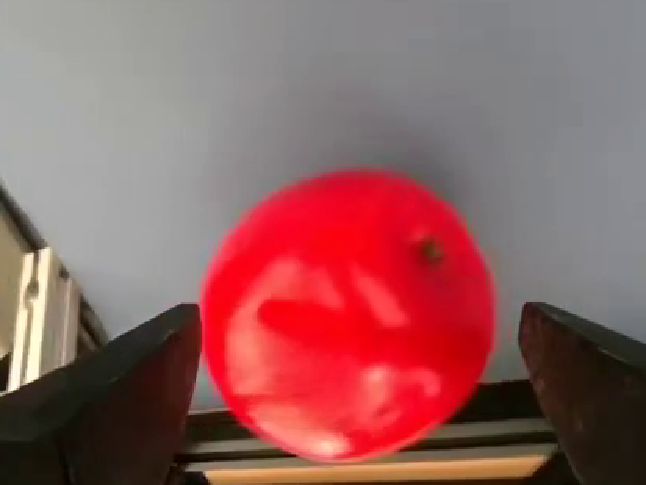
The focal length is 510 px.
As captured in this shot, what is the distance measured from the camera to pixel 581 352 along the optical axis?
0.282 feet

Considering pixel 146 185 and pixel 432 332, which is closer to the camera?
pixel 432 332

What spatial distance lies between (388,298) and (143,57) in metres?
0.124

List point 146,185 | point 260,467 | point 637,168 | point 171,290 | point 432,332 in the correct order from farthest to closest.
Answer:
1. point 260,467
2. point 171,290
3. point 146,185
4. point 637,168
5. point 432,332

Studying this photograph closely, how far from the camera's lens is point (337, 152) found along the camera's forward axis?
0.171m

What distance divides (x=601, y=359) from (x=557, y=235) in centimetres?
8.9

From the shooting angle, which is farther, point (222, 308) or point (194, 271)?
point (194, 271)

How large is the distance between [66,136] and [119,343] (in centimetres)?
15.3

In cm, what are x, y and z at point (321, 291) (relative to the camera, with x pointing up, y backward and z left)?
(-1.2, -12.4, 0.0)

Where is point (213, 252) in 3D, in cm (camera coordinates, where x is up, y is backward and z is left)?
(-0.4, -20.9, 4.5)

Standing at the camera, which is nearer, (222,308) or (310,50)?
(222,308)

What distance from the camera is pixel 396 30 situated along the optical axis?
0.147m

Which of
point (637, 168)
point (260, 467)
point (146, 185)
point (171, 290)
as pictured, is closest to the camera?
point (637, 168)

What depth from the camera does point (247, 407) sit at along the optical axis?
5.20 inches

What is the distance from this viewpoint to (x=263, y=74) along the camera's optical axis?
16.6cm

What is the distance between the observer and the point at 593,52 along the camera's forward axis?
0.135 meters

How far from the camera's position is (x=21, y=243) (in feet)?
0.796

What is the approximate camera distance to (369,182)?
0.137 metres

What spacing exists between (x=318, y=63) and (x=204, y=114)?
0.047 m

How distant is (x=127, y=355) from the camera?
0.252 ft

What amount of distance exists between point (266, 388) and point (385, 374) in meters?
0.031

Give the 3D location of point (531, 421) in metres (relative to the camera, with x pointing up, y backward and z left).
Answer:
(-0.066, -0.190, -0.077)

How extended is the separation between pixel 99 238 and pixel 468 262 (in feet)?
0.547
